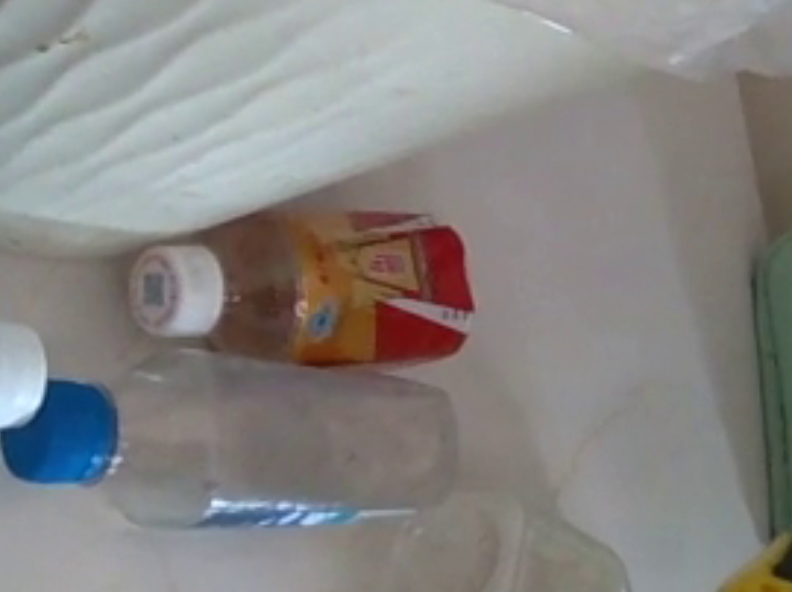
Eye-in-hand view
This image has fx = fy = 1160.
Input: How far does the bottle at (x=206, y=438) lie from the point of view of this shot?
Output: 34.9 centimetres.
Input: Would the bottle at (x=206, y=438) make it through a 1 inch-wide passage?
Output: No.
